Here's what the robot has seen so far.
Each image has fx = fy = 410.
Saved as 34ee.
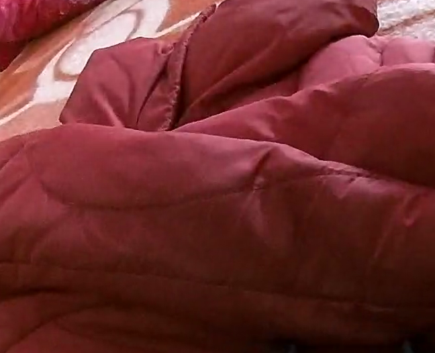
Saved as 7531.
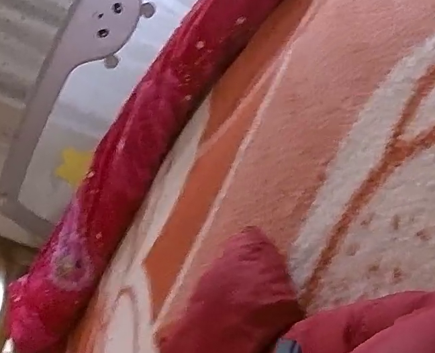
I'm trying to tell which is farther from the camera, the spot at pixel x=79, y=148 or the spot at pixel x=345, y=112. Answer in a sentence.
Given the spot at pixel x=79, y=148 and the spot at pixel x=345, y=112, the farther one from the lens is the spot at pixel x=79, y=148.
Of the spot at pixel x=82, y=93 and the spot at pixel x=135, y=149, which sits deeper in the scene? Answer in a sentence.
Between the spot at pixel x=82, y=93 and the spot at pixel x=135, y=149, the one lying at greater depth is the spot at pixel x=82, y=93.
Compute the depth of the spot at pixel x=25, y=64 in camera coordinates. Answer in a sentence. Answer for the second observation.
The spot at pixel x=25, y=64 is at a depth of 200.8 cm.
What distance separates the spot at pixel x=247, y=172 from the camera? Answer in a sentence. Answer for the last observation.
Measured from the camera, the spot at pixel x=247, y=172 is 41.0 cm away.
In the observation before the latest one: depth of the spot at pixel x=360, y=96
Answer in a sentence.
The camera depth at the spot at pixel x=360, y=96 is 10.8 cm.
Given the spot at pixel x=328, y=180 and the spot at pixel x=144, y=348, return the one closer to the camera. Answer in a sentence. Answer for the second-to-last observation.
Comparing the spot at pixel x=328, y=180 with the spot at pixel x=144, y=348, the nearer to the camera is the spot at pixel x=328, y=180.
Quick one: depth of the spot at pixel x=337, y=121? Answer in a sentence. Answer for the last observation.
The estimated depth of the spot at pixel x=337, y=121 from the camera is 30.2 cm.
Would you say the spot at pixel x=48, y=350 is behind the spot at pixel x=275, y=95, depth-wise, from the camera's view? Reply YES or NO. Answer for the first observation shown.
NO
